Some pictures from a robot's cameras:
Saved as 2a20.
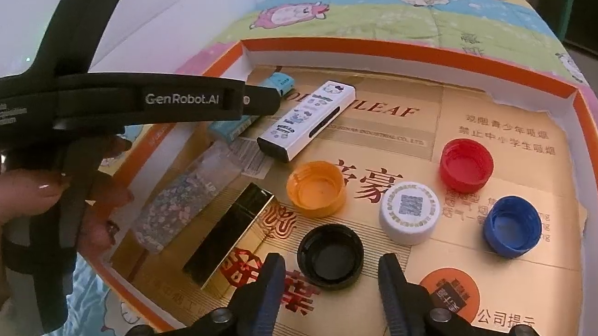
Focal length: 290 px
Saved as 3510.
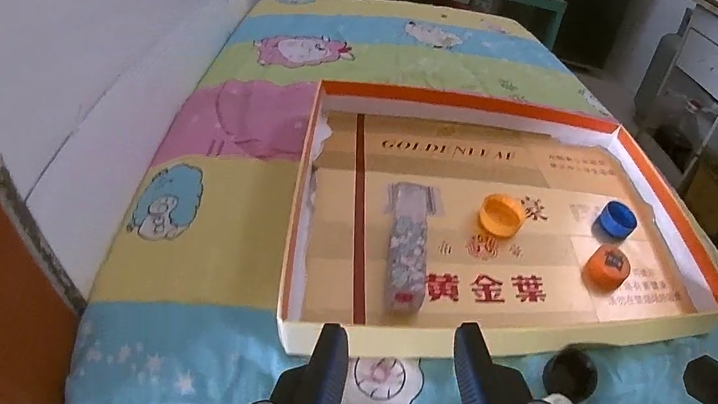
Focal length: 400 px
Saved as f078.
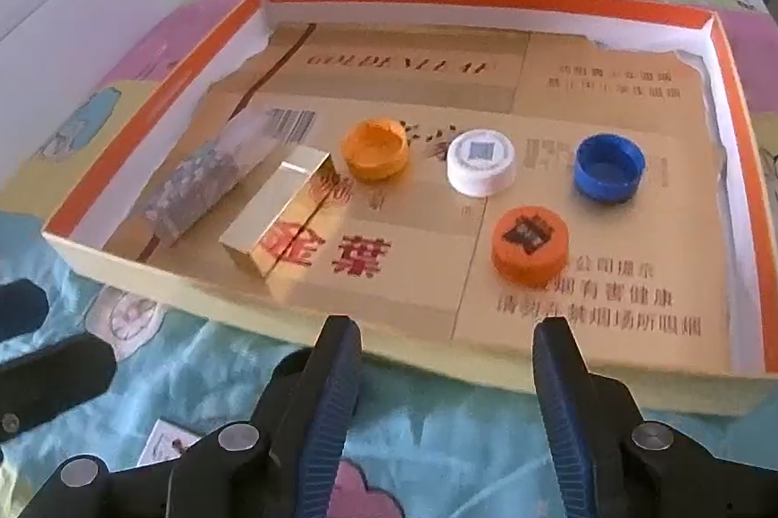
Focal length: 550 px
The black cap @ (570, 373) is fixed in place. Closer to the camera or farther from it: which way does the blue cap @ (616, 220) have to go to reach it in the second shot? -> Closer.
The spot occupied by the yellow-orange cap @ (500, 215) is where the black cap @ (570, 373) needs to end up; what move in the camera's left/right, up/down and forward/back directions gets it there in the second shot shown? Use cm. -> Left by 2.2 cm / up by 8.4 cm / forward by 7.7 cm.
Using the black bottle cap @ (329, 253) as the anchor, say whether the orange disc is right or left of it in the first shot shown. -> Right.
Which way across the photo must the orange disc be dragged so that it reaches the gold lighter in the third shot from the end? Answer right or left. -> Left.
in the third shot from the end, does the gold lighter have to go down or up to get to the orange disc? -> Down.
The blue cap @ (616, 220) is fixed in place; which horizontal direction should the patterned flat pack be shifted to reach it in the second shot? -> Right.
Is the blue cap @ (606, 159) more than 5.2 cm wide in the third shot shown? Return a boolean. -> False
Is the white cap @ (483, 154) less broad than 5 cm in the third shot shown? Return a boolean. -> True
